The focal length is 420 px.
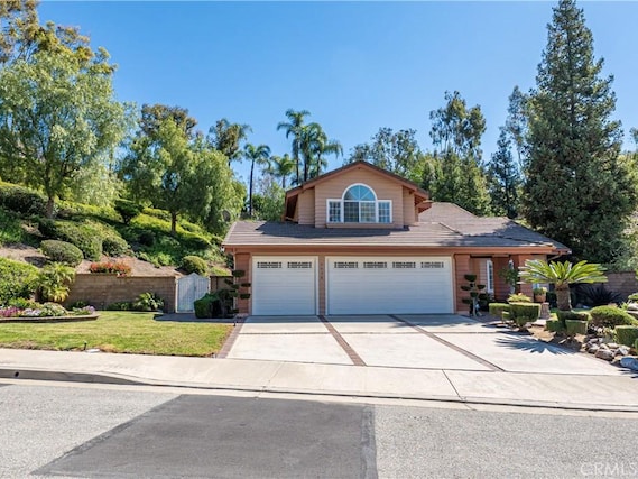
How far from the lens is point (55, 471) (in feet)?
11.7

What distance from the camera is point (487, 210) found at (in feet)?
109

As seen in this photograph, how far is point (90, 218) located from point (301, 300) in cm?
1672

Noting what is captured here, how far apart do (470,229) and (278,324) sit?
11280 mm

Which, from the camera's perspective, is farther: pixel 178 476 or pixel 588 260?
pixel 588 260

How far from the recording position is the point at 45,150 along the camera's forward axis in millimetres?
21230

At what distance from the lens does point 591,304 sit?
1856 centimetres

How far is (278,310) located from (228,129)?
30.4m

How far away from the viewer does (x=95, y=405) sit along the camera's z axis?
5.50 metres

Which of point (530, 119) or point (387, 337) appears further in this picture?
point (530, 119)

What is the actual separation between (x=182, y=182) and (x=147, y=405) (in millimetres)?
24464

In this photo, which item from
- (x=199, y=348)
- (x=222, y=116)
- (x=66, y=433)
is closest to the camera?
(x=66, y=433)

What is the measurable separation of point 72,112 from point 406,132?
32.8 m

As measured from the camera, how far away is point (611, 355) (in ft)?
28.5

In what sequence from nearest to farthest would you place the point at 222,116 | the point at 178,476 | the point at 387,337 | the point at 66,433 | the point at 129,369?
1. the point at 178,476
2. the point at 66,433
3. the point at 129,369
4. the point at 387,337
5. the point at 222,116

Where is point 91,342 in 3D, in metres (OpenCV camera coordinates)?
(-4.93, 2.23, 9.13)

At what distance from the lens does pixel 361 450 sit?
417 cm

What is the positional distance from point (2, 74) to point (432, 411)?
24764 mm

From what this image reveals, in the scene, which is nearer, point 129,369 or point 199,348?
point 129,369

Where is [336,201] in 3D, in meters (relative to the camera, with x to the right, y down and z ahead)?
(0.77, -1.64, 18.05)

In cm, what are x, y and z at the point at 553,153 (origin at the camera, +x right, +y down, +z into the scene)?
(1256, -463, 2230)

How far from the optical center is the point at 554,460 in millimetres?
4008

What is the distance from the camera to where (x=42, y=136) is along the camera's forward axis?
21248 millimetres
